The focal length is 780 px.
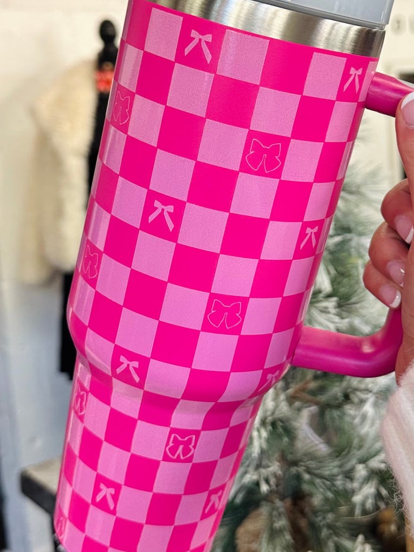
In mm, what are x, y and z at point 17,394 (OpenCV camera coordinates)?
(-574, 356, 2444)

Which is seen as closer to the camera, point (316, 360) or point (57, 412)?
point (316, 360)

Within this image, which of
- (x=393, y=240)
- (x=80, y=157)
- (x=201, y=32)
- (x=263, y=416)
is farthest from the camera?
(x=80, y=157)

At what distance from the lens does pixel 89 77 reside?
85.7 inches

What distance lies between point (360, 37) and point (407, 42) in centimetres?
287

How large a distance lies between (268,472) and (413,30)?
2.76 m

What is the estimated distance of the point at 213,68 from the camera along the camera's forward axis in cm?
39

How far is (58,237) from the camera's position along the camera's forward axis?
2.21m

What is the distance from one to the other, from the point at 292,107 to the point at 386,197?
7.9 inches

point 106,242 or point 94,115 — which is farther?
point 94,115

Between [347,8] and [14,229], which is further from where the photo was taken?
[14,229]

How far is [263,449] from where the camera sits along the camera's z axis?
2.34 feet

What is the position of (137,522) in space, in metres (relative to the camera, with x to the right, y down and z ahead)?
(-0.04, 0.15, 0.50)

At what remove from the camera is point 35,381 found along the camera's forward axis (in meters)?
2.48

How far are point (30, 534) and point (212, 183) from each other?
2.29 meters

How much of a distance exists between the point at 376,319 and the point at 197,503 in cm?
37

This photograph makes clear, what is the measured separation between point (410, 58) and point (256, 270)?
2.91 meters

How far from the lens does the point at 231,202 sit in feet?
1.34

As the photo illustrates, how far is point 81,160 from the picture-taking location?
7.11ft

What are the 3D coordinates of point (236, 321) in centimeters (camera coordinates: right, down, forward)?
(2, 2, 43)

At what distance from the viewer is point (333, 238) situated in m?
0.81

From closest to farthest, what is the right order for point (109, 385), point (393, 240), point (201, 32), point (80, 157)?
point (201, 32), point (109, 385), point (393, 240), point (80, 157)

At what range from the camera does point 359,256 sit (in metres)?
0.81
